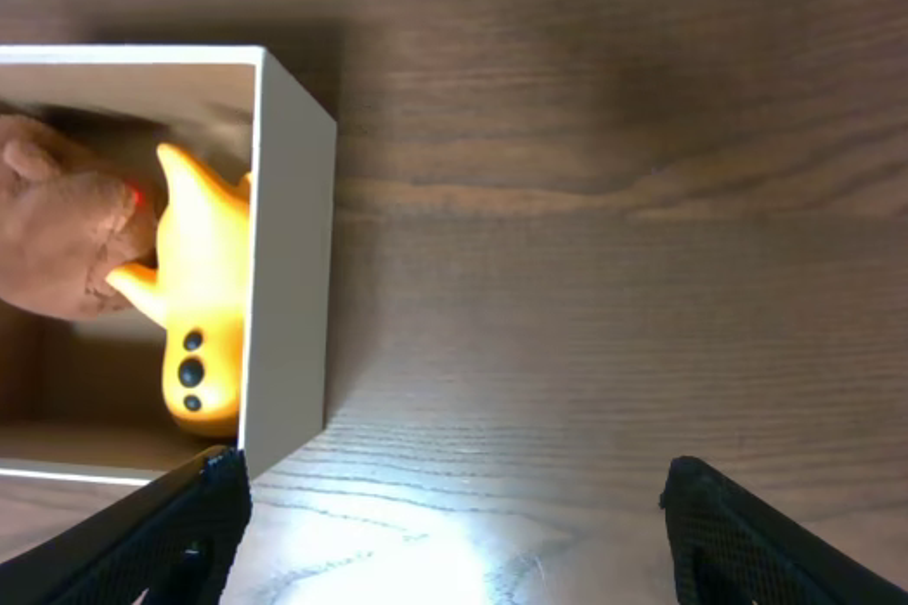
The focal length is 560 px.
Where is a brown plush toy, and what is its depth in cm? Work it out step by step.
Pixel: (59, 215)
Edges: (5, 298), (94, 156)
Apparent span = √((94 − 5)² + (298 − 156)²) = 168 px
True span ≈ 8.2 cm
Distance from the camera = focal length × true span ÷ apparent span = 560 × 8.2 ÷ 168 = 27.3 cm
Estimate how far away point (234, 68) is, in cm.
24.5
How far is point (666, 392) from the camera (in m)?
0.31
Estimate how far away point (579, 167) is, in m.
0.32
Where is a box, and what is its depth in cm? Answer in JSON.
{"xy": [32, 389], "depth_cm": 34.1}
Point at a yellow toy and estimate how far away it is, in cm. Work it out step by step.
Pixel: (189, 293)
Edges: (168, 404), (190, 154)
Apparent span = √((190 − 168)² + (404 − 154)²) = 251 px
True span ≈ 12.2 cm
Distance from the camera = focal length × true span ÷ apparent span = 560 × 12.2 ÷ 251 = 27.2 cm
